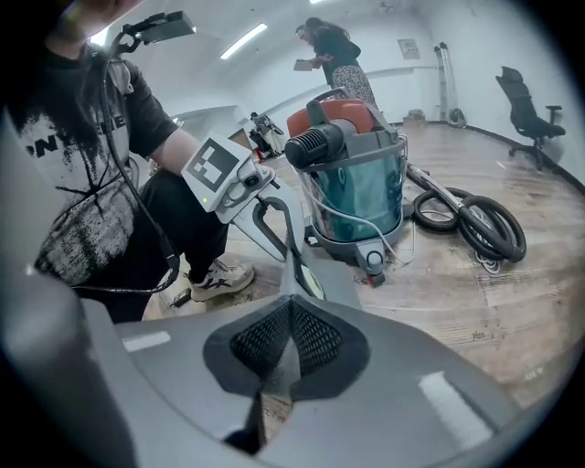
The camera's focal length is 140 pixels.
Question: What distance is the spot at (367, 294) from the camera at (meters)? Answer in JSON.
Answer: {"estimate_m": 0.334}

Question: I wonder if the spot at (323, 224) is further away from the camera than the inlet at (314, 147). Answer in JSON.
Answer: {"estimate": true}

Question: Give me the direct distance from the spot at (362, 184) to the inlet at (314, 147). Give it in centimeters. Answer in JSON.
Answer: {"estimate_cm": 14.6}

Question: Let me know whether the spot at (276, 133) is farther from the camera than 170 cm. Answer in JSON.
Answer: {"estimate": true}

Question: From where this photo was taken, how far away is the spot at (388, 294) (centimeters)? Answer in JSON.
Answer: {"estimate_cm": 30.7}

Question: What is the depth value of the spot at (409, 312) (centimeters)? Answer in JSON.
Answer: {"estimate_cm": 25.0}

